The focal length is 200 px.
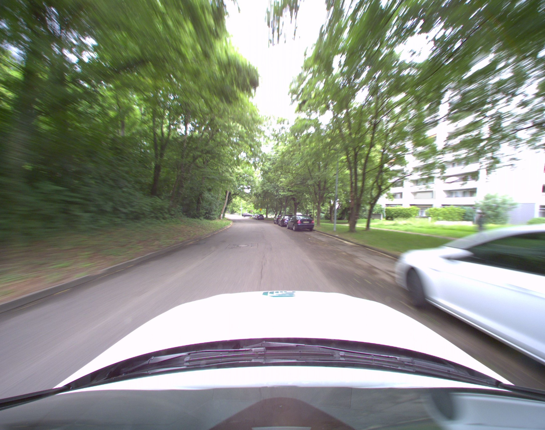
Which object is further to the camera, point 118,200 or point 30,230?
point 118,200

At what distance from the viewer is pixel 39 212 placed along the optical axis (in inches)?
235

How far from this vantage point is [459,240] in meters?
2.68

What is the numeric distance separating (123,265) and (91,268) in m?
0.75

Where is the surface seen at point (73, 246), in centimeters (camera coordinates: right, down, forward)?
(-599, 95, 601)

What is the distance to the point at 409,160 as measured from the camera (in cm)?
1708

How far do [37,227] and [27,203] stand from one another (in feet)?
2.30

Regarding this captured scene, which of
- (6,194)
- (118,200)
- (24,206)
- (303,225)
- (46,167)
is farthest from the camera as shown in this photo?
(303,225)

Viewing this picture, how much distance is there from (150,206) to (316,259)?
10.4 metres

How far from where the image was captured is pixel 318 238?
1241cm

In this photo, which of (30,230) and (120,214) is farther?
(120,214)

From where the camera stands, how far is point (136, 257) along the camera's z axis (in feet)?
21.9

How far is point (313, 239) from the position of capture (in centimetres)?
1183

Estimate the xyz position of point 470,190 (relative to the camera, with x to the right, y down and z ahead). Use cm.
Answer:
(3291, -391, 3461)

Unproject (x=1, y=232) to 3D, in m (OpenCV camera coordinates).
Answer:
(-6.58, 0.45, 4.88)

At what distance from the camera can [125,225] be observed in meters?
9.42

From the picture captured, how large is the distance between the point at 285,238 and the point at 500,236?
10601mm

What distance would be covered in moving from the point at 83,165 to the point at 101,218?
13.3 feet

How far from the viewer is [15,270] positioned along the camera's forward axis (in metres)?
4.23

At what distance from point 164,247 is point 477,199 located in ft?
120

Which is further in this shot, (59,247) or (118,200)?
(118,200)

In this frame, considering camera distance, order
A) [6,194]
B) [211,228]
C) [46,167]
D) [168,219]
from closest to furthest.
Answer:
[6,194], [46,167], [168,219], [211,228]

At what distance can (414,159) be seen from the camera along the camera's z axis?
15709mm
